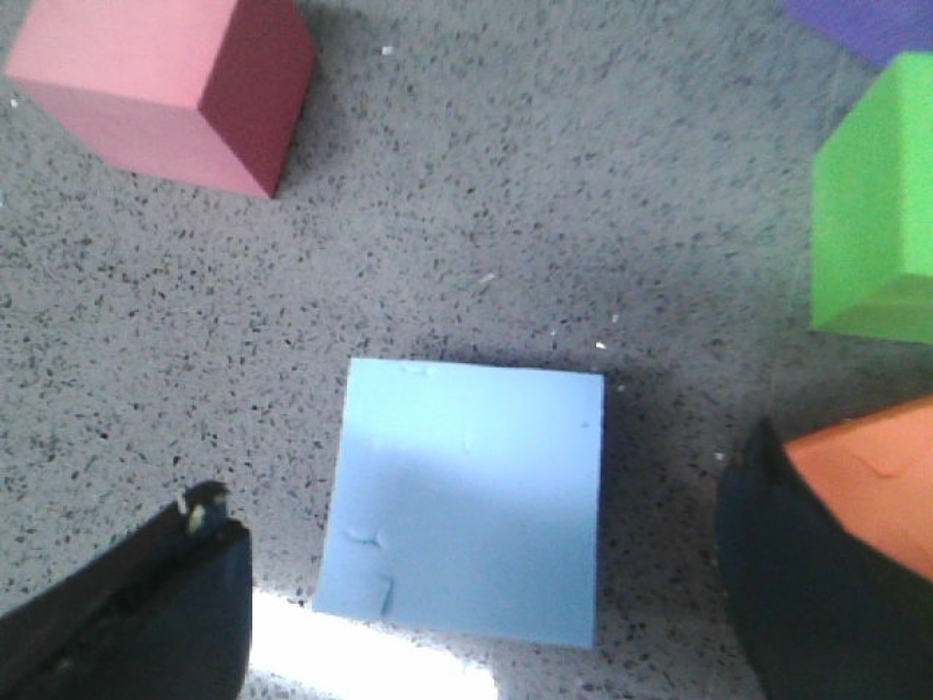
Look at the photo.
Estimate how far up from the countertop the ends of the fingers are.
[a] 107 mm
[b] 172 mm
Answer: a
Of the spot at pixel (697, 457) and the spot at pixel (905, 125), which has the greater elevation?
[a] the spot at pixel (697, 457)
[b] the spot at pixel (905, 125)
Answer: b
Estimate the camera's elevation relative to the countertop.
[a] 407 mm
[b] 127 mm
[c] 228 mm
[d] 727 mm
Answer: c
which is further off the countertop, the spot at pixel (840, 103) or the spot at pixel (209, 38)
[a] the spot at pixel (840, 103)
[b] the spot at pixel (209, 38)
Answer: b
